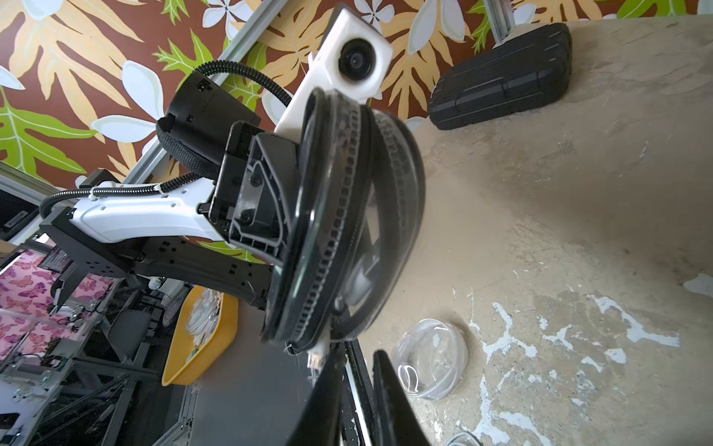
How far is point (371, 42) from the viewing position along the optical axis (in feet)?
0.441

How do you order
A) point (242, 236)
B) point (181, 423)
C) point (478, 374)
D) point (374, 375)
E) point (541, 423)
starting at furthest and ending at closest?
point (181, 423) → point (478, 374) → point (541, 423) → point (242, 236) → point (374, 375)

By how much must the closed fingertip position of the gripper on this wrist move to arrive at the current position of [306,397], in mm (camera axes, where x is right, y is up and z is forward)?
(-91, -255, 374)

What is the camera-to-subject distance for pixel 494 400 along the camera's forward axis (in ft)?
0.972

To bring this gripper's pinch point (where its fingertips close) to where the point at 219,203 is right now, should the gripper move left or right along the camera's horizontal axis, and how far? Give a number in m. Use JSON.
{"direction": "left", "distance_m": 0.090}

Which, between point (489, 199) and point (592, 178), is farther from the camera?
point (489, 199)

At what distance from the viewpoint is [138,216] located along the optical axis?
28.7 cm

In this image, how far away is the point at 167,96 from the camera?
525mm

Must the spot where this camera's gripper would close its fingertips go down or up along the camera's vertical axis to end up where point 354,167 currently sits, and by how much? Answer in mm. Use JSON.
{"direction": "up", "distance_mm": 66}

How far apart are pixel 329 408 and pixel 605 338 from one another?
0.343m

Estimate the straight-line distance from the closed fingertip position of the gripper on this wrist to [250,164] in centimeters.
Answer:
11.3

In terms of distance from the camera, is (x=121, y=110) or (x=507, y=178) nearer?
(x=507, y=178)

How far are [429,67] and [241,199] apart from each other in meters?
0.693

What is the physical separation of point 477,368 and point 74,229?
1.733 feet

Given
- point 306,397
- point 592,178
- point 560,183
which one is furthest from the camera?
point 306,397

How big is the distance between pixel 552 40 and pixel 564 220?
30.4 cm

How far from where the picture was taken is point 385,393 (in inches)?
2.82

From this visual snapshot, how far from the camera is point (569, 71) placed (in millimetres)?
422

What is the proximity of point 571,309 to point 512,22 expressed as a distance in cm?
68.3

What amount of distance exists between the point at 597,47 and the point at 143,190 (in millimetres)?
740

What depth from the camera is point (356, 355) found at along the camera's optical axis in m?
0.453

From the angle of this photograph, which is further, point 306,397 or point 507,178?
point 306,397

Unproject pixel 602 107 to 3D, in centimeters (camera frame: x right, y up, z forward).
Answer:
(38.4, 16.6, 38.6)

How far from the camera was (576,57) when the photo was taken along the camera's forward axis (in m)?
0.462

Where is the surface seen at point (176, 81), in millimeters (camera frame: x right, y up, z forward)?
(-370, 270, 517)

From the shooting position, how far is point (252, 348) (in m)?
0.651

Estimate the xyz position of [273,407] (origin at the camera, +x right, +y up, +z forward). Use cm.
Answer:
(-16.6, -35.2, 50.8)
